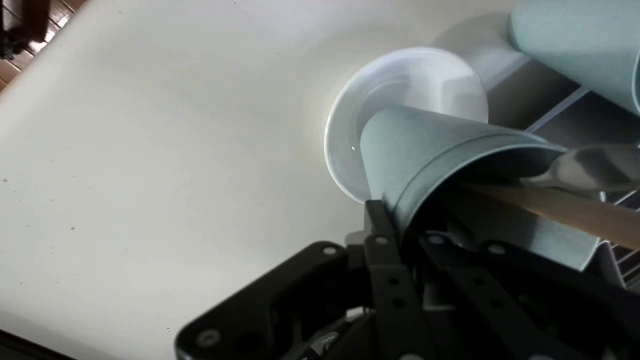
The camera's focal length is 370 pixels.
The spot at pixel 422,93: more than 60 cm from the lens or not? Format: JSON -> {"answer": false}
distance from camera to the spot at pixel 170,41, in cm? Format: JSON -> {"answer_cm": 25.4}
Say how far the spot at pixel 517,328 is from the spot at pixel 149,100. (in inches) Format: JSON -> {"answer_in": 10.7}
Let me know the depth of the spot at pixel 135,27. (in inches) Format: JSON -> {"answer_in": 9.7}
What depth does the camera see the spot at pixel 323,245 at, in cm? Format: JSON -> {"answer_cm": 12.2}
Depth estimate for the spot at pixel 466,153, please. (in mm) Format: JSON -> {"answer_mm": 142}
